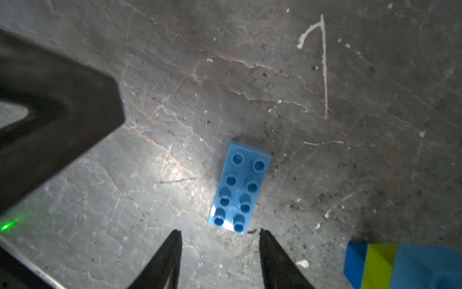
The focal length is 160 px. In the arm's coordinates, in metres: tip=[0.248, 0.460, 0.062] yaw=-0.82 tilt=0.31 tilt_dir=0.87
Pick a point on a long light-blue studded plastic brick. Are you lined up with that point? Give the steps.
Long light-blue studded plastic brick: pixel (239, 190)
Where the gripper would land: (225, 211)
Offset right in the image ≈ 0.011 m
Offset up in the image ≈ 0.016 m
Image right, in the arm's axes = (cos(yaw), sin(yaw)) = (cos(-0.82), sin(-0.82)) = (0.682, -0.731)
Image up, in the arm's axes = (-sin(yaw), cos(yaw)) = (0.731, 0.682)
Move = offset right · image right + offset up · image up = 0.011 · (0.682, -0.731) + 0.016 · (0.731, 0.682) = (0.019, 0.003) m
Goal = tip + move = (0.248, 0.460) + (0.019, 0.003) = (0.267, 0.463) m
Distance to move = √(0.019² + 0.003²) = 0.019 m
Lined up (within 0.02 m)? 0.019 < 0.02, so yes
